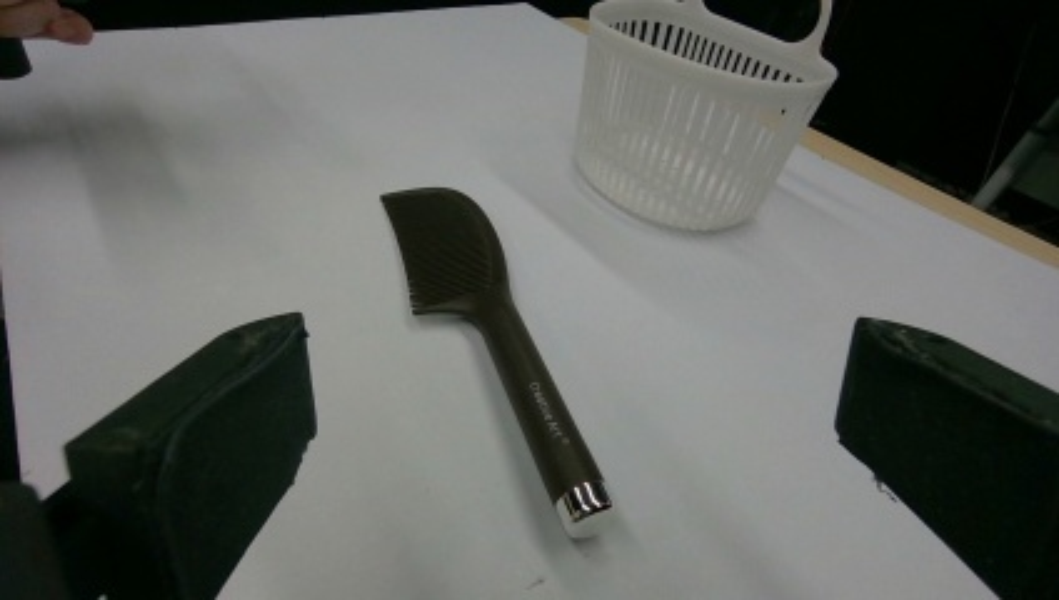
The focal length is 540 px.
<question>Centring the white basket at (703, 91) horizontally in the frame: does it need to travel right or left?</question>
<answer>Left.</answer>
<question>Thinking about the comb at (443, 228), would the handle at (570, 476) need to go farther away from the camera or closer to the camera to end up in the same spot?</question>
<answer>Farther.</answer>
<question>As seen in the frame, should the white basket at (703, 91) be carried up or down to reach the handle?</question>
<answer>Down.</answer>
